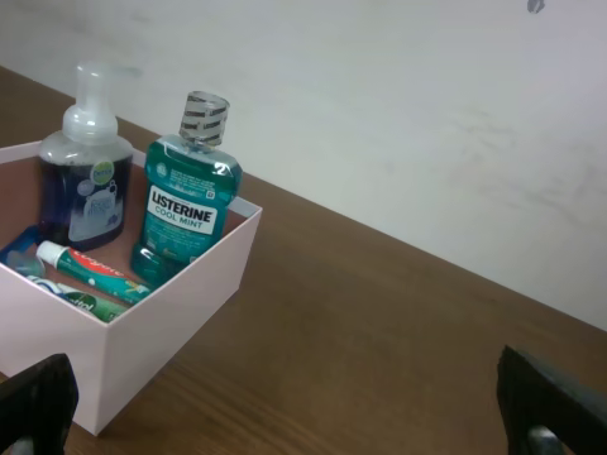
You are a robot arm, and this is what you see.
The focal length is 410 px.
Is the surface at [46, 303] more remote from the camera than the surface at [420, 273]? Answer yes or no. no
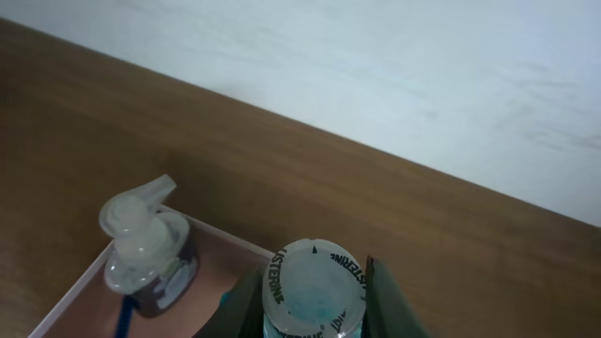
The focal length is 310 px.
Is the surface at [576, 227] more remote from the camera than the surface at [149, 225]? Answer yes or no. yes
